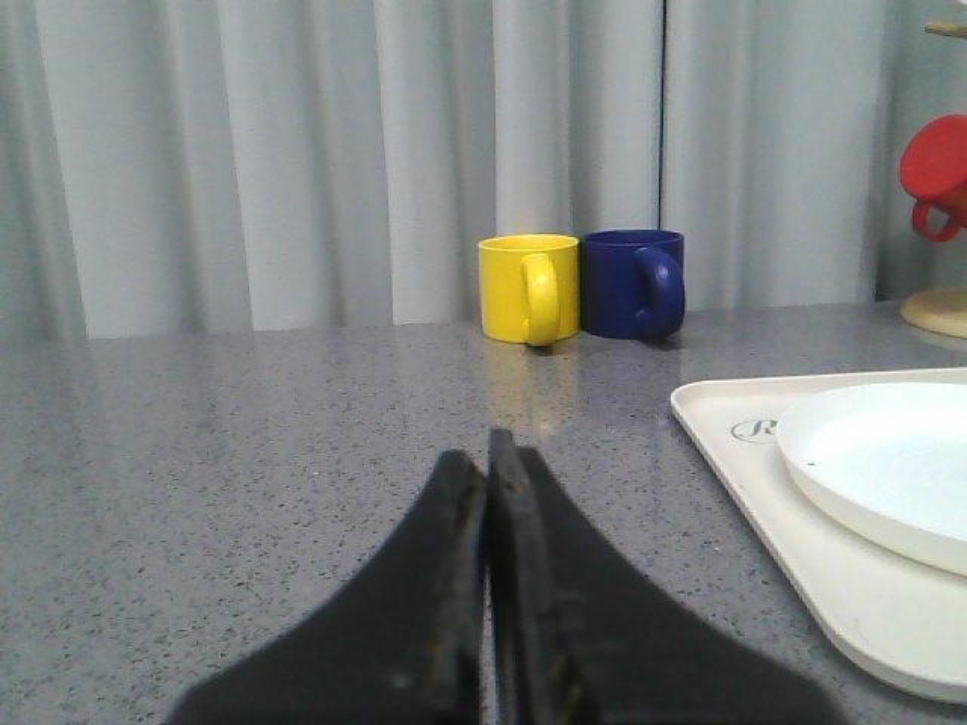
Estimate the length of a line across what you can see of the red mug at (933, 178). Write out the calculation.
True size ~ 9.3 cm
Endpoints: (933, 121), (933, 239)
Size in pixels = 239 - 121 = 118 px
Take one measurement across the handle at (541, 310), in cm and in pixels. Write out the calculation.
True size ~ 7.4 cm
Endpoints: (540, 254), (542, 344)
Size in pixels = sqrt((542 - 540)**2 + (344 - 254)**2) = 90 px
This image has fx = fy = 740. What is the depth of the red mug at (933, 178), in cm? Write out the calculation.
Distance from the camera = focal length * true size / size in pixels = 740 * 9.3 / 118 = 58.3 cm
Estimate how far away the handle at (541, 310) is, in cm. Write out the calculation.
Distance from the camera = focal length * true size / size in pixels = 740 * 7.4 / 90 = 60.8 cm
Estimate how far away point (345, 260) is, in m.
0.735
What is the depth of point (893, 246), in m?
0.715
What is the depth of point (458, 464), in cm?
11.1
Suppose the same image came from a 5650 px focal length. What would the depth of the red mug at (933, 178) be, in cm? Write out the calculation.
Distance from the camera = focal length * true size / size in pixels = 5650 * 9.3 / 118 = 445.3 cm
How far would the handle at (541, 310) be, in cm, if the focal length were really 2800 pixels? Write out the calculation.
Distance from the camera = focal length * true size / size in pixels = 2800 * 7.4 / 90 = 230.2 cm
